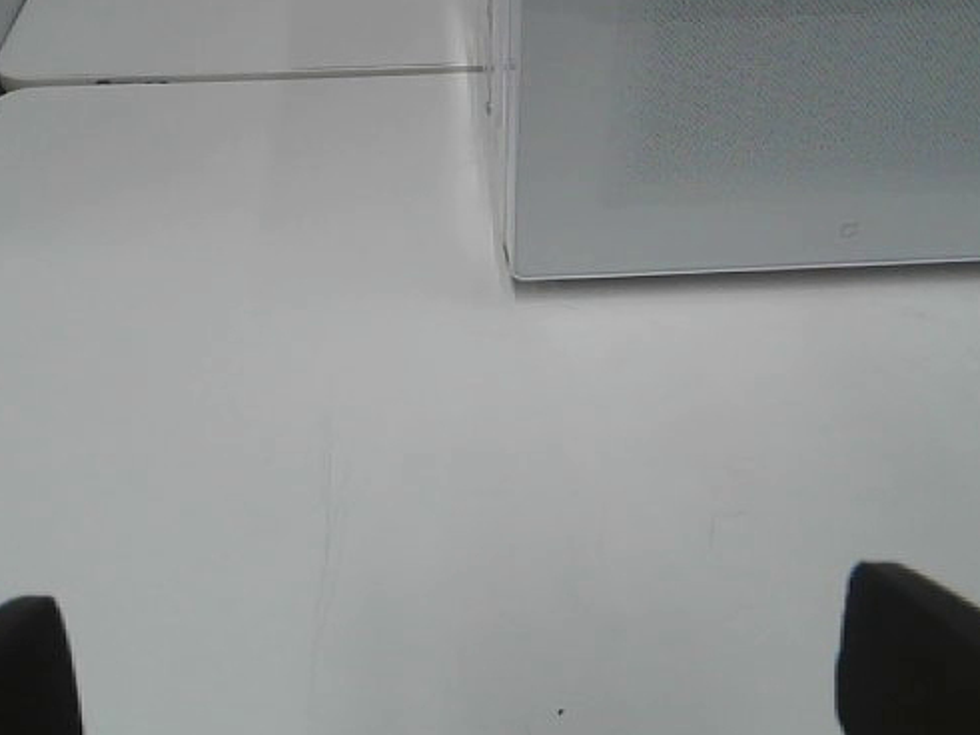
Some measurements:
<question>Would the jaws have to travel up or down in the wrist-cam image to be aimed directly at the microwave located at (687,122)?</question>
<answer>up</answer>
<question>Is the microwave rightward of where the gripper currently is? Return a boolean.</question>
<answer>true</answer>
